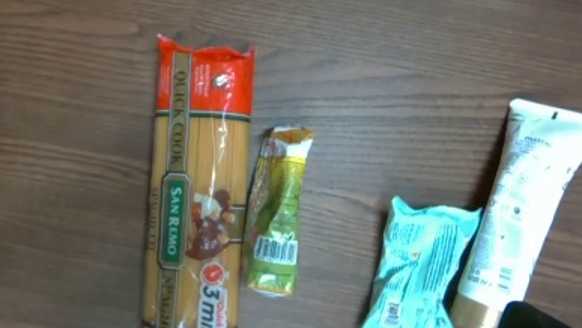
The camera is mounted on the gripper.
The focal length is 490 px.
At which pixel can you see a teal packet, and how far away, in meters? (420,270), 0.44 m
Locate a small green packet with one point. (277,211)
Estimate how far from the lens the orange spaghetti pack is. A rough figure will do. 0.40 m.
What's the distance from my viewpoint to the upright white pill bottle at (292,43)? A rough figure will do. Not in view.
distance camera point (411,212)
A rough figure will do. 0.44 m.
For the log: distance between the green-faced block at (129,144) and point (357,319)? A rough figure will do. Not in frame.
